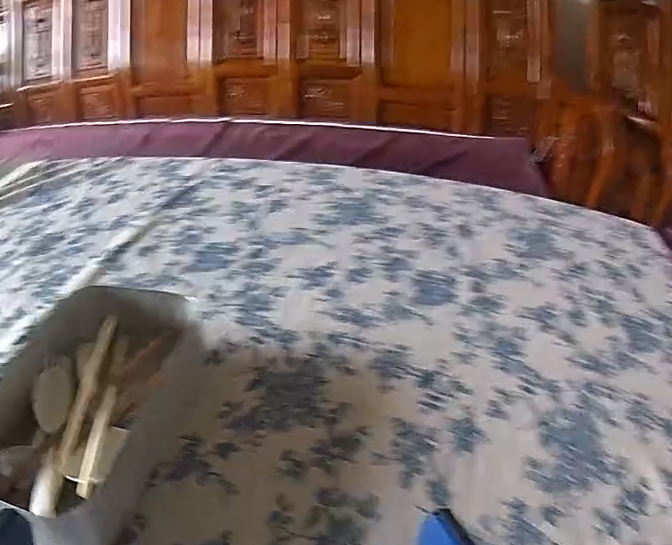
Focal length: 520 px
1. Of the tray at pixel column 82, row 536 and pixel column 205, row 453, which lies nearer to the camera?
tray at pixel column 82, row 536
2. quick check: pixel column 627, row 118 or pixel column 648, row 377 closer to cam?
pixel column 648, row 377
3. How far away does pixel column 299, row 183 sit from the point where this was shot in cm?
70.8
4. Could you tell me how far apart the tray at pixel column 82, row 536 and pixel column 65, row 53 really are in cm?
162.4
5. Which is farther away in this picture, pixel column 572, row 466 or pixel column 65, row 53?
pixel column 65, row 53
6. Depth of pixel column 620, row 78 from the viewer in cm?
117.1
